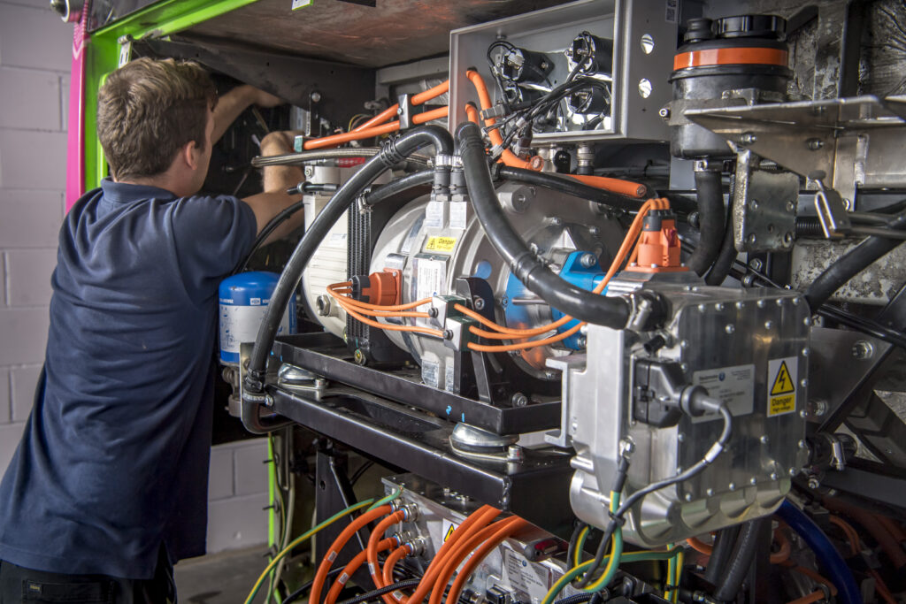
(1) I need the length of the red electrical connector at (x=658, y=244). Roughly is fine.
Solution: Around 0.1m
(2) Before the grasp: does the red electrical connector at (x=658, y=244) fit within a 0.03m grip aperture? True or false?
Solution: False
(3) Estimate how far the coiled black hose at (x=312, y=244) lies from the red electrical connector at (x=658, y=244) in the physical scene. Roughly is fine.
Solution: Around 0.7m
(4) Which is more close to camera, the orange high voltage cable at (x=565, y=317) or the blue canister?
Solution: The orange high voltage cable
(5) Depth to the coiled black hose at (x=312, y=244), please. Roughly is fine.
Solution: Around 2.2m
